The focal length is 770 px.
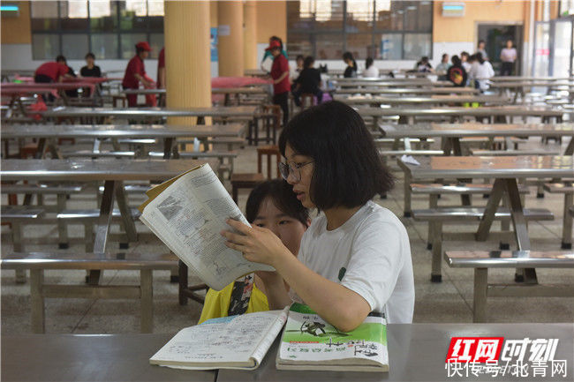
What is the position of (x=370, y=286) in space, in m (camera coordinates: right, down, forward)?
(0.16, 0.18, 1.44)

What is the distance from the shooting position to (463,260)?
2998 millimetres

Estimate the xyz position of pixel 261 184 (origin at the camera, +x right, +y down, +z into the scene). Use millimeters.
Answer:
(-70, -17, 2156)

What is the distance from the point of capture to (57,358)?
1.30 metres

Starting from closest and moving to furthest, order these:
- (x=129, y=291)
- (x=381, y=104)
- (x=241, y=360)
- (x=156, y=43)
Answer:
(x=241, y=360)
(x=129, y=291)
(x=381, y=104)
(x=156, y=43)

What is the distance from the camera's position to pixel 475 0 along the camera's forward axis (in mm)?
21703

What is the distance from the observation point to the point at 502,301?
3846 millimetres

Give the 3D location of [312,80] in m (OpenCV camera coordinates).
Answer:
(0.41, -1.80, 12.55)

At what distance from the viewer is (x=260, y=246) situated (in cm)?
140

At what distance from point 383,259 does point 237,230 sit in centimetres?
30

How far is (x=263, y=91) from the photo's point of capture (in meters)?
10.5

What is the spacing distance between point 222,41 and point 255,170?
935cm

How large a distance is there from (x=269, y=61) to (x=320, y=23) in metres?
2.96

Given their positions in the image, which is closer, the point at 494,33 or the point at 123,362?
the point at 123,362

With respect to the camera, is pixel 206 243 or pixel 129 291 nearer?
pixel 206 243

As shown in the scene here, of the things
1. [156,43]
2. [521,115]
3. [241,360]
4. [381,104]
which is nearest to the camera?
[241,360]

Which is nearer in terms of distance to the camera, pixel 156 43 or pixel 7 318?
pixel 7 318

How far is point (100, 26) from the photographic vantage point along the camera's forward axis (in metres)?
21.6

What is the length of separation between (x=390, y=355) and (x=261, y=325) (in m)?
0.24

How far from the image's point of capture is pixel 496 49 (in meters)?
22.4

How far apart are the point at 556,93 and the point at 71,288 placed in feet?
40.2

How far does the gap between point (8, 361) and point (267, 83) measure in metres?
11.7

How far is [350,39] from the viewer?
2234 centimetres
